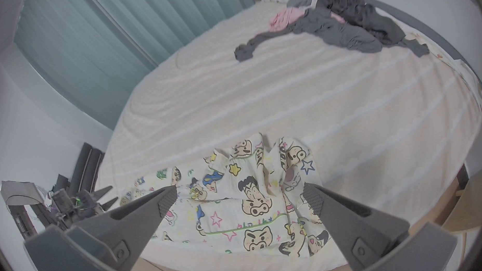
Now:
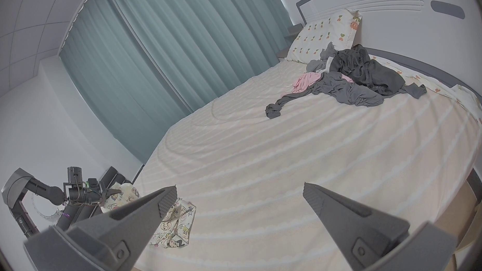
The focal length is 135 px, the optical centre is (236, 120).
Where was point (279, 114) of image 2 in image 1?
[251, 56]
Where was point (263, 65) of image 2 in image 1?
[236, 8]
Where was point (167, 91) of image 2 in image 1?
[127, 46]
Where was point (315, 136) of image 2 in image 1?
[296, 81]
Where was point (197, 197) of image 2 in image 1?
[158, 165]
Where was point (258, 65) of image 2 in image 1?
[231, 8]
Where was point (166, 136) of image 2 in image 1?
[131, 97]
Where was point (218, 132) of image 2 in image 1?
[180, 84]
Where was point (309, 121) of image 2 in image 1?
[289, 64]
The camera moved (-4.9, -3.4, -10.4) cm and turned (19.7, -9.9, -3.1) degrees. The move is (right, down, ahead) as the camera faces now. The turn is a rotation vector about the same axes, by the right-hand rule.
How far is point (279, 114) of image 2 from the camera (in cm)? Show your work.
Match in image 1: (251, 56)
Lens distortion: small
Corrected for the turn = (251, 56) rotated by (-19.7, 9.9, 3.1) degrees = (275, 107)
Disparity in y = 107 - 114 = -7 px, too small to triangulate
Estimated depth ~ 58.8 cm
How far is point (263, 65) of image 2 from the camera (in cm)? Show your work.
Match in image 1: (236, 8)
Lens distortion: too large to triangulate
Estimated depth ~ 156.6 cm
